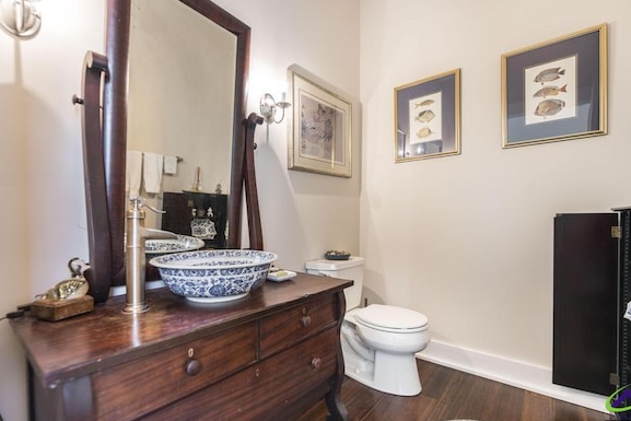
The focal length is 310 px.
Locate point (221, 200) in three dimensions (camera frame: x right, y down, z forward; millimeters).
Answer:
(-465, -49, 1529)

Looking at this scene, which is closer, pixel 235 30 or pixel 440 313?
pixel 235 30

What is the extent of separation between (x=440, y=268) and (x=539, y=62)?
149 cm

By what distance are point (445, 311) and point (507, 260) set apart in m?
0.58

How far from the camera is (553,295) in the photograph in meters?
1.73

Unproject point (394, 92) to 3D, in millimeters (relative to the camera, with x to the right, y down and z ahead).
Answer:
(652, -973, 2509)

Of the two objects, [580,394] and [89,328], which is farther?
[580,394]

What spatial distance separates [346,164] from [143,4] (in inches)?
63.9

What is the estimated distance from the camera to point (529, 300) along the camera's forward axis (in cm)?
192

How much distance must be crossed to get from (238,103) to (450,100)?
155cm

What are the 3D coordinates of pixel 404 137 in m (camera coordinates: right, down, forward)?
(0.72, -0.59, 2.46)

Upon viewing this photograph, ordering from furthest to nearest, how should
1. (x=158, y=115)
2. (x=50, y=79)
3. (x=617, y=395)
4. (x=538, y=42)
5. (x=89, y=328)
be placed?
(x=538, y=42), (x=617, y=395), (x=158, y=115), (x=50, y=79), (x=89, y=328)

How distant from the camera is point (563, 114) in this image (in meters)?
1.81

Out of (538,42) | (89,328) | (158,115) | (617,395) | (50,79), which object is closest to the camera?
(89,328)

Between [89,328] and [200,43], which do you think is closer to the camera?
[89,328]

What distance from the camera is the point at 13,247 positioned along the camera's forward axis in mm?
958

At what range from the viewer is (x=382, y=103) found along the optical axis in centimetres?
258

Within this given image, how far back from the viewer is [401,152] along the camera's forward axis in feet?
8.10

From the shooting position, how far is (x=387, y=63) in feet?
8.37

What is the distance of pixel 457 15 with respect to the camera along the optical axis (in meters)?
2.21

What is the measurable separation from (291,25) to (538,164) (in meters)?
1.81

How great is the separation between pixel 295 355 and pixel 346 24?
2.50m

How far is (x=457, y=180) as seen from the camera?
7.22 feet
